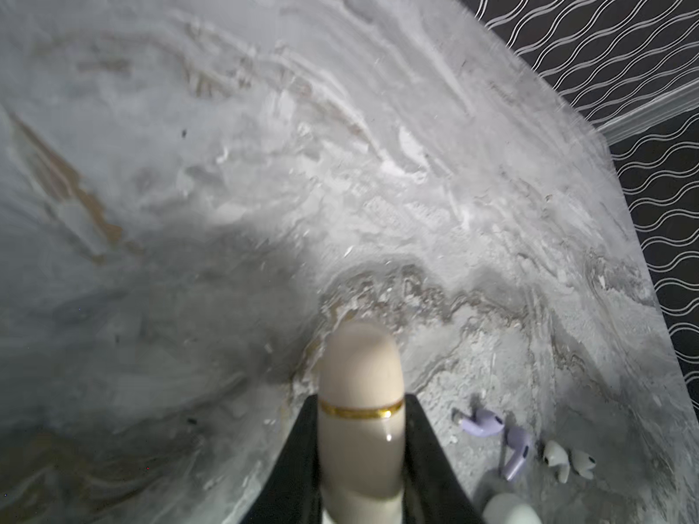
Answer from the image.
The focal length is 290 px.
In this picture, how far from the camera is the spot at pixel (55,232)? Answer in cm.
9.9 cm or so.
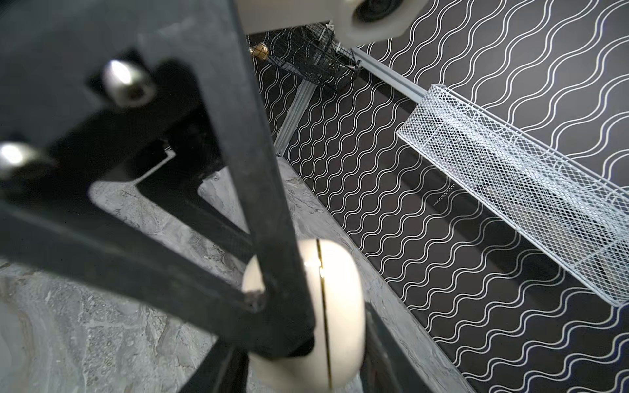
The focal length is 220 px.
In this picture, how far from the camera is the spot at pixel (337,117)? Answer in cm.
72.1 cm or so.
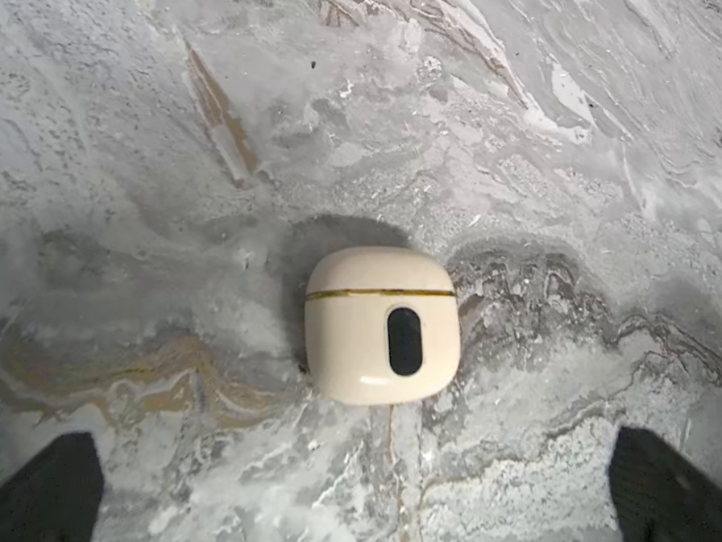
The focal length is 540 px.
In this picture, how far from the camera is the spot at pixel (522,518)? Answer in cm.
21.4 cm or so.
